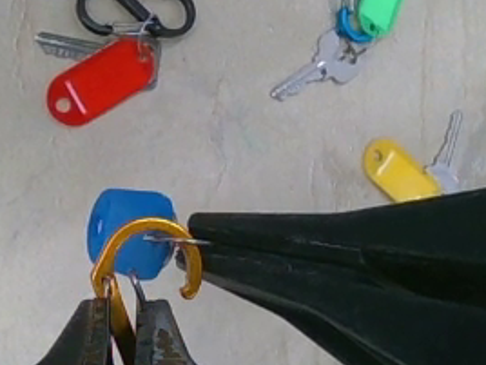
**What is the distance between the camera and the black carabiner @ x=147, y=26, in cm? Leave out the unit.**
29.0

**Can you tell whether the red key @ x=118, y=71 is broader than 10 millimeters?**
yes

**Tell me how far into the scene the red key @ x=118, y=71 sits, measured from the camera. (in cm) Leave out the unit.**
28.8

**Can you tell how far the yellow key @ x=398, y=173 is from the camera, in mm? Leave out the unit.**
350

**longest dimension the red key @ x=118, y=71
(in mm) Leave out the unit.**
49

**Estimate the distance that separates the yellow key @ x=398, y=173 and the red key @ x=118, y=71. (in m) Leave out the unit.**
0.153

